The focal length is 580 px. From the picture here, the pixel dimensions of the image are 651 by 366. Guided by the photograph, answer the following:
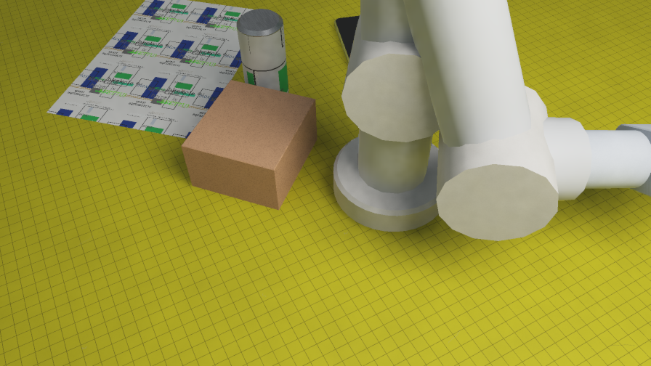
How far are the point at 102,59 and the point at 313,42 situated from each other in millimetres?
303

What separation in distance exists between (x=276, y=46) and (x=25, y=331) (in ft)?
1.277

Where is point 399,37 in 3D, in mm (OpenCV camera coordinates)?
(60, -118, 472)

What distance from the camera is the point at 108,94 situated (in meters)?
0.784

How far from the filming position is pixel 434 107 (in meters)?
0.491

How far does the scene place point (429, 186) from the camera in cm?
61.9

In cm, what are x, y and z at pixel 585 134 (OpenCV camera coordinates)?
(22.2, -4.1, 49.8)

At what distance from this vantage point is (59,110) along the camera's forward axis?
76.4 cm

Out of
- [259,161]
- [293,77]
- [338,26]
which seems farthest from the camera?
[338,26]

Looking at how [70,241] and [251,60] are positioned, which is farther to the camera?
[251,60]

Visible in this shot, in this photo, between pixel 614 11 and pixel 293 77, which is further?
pixel 614 11

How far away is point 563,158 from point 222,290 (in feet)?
1.112

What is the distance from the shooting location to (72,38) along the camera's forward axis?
87.4cm

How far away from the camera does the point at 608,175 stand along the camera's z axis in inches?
20.14

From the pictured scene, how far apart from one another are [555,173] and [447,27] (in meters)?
0.153

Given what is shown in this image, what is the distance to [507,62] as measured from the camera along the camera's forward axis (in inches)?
17.52

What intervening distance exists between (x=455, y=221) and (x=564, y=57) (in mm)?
441

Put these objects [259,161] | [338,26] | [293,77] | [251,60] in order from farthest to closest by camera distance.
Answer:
[338,26], [293,77], [251,60], [259,161]

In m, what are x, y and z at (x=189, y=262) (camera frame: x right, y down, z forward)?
(-0.140, 0.082, 0.602)

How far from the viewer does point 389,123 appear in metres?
0.521

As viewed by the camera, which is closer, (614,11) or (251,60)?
(251,60)

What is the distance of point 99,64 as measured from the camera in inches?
32.61

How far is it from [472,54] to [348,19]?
1.571ft
